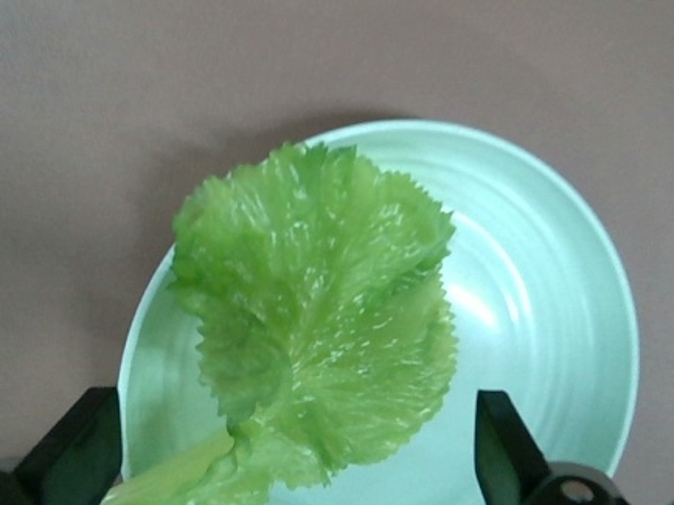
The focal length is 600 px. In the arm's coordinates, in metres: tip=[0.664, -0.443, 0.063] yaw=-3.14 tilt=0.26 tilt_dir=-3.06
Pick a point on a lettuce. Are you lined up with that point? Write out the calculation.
Lettuce: at (314, 299)
Going straight down, the gripper lands at: (281, 387)
Gap right in the picture ≈ 0.012 m
Gap up in the picture ≈ 0.026 m
Picture right, in the arm's axes = (cos(yaw), sin(yaw)) = (cos(-3.14), sin(-3.14)) = (-1.000, -0.002)
Picture up, in the arm's axes = (-sin(yaw), cos(yaw)) = (0.002, -1.000)
Move = gap right × picture right + gap up × picture up = 0.012 × (-1.000, -0.002) + 0.026 × (0.002, -1.000) = (-0.012, -0.026) m
New position = tip + move = (0.664, -0.443) + (-0.012, -0.026) = (0.652, -0.469) m
Distance to move = √((-0.012)² + (-0.026)²) = 0.029 m
Lined up (within 0.02 m)? 0.029 ≥ 0.02, so no
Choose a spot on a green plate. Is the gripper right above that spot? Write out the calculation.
Green plate: at (550, 299)
Going straight down, the gripper lands at: (281, 387)
Gap right in the picture ≈ 0.114 m
Gap up in the picture ≈ 0.014 m
Picture right, in the arm's axes = (cos(yaw), sin(yaw)) = (cos(-3.14), sin(-3.14)) = (-1.000, -0.002)
Picture up, in the arm's axes = (-sin(yaw), cos(yaw)) = (0.002, -1.000)
Move = gap right × picture right + gap up × picture up = 0.114 × (-1.000, -0.002) + 0.014 × (0.002, -1.000) = (-0.114, -0.014) m
New position = tip + move = (0.664, -0.443) + (-0.114, -0.014) = (0.550, -0.457) m
Distance to move = √((-0.114)² + (-0.014)²) = 0.115 m
Lined up (within 0.02 m)? 0.115 ≥ 0.02, so no
